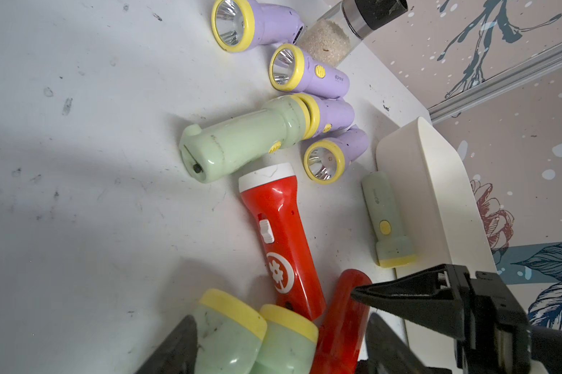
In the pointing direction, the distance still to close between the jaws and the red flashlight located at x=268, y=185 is 4 inches.
